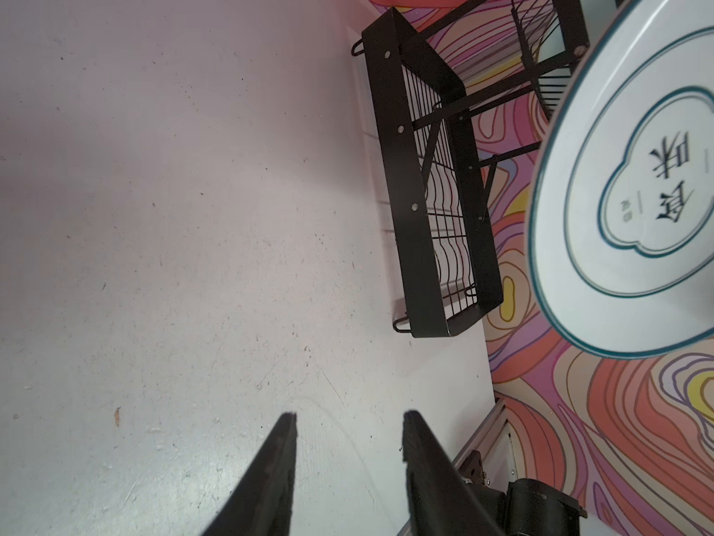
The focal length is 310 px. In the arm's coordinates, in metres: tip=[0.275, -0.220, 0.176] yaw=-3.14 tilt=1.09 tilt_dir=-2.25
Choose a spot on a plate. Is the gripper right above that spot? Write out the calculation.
Plate: at (670, 127)
Spot straight below the gripper: (151, 392)
Error right in the image: about 0.094 m
Error up in the image: about 0.109 m
Image right, in the arm's axes = (cos(yaw), sin(yaw)) = (cos(-3.14), sin(-3.14)) = (-1.000, -0.002)
Image up, in the arm's axes = (-sin(yaw), cos(yaw)) = (0.002, -1.000)
Move = error right * image right + error up * image up = 0.094 * (-1.000, -0.002) + 0.109 * (0.002, -1.000) = (-0.094, -0.109) m
Goal = tip + move = (0.275, -0.220) + (-0.094, -0.109) = (0.181, -0.329) m
Length of the move = sqrt((-0.094)^2 + (-0.109)^2) = 0.144 m
Lined up (within 0.02 m)? 0.144 >= 0.02, so no
